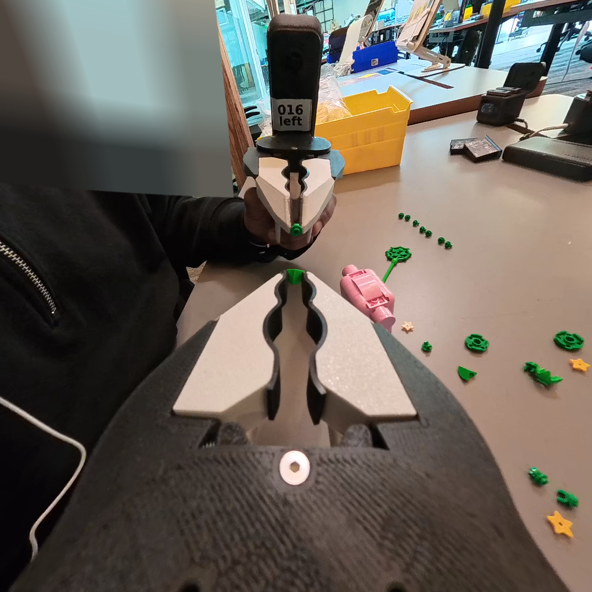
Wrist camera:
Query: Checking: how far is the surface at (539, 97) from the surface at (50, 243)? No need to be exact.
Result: 98 centimetres
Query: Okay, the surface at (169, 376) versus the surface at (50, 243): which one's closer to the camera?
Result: The surface at (169, 376)
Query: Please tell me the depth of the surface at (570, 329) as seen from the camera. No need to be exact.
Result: 20 centimetres
